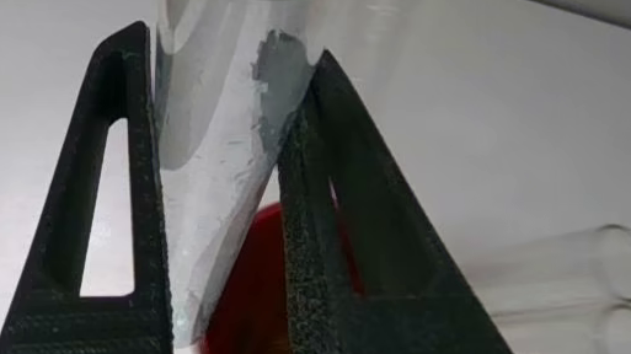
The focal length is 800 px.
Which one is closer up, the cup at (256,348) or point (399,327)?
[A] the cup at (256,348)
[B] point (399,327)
[B] point (399,327)

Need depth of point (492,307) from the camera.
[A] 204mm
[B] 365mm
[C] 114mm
[B] 365mm

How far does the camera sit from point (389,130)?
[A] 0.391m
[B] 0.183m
[A] 0.391m

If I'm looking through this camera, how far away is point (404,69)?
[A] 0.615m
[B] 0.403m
[B] 0.403m

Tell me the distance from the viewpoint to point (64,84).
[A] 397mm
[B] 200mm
[A] 397mm

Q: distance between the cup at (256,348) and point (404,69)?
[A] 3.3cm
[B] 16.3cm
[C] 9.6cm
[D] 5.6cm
[B] 16.3cm

